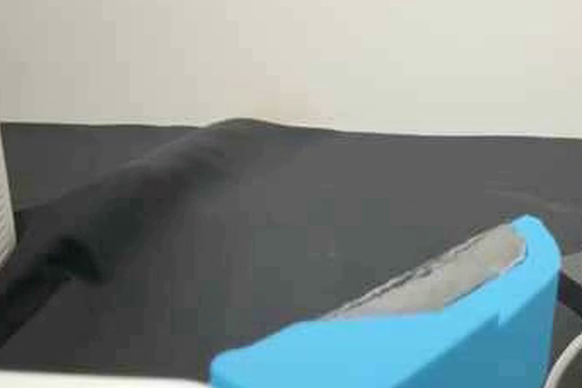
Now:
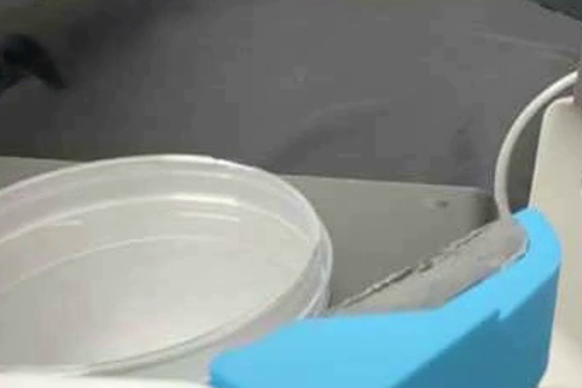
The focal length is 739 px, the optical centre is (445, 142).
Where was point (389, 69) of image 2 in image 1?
[419, 243]
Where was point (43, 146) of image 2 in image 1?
[83, 360]
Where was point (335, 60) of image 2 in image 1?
[365, 233]
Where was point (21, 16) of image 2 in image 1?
[64, 210]
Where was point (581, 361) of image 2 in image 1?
out of view
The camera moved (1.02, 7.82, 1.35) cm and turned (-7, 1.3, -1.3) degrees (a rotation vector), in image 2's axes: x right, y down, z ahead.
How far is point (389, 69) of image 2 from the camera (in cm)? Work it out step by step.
In image 1: (419, 243)
Lens distortion: small
Without the rotation = (419, 243) rotated by (7, -1.3, 1.3) degrees = (401, 151)
Disparity in y = 151 - 69 = 82 px
Pixels from centre = 151 - 142 = 9 px
Depth = (focal length * move down - pixels from centre * move ahead) / disparity = (739 * 7.82 - 9 * 1.35) / 82 = (5778.98 - 12.15) / 82 = 5766.83 / 82 = 70.3 cm
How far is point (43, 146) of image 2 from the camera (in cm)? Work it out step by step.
In image 1: (83, 360)
Lens distortion: too large to triangulate
Depth: about 50.9 cm
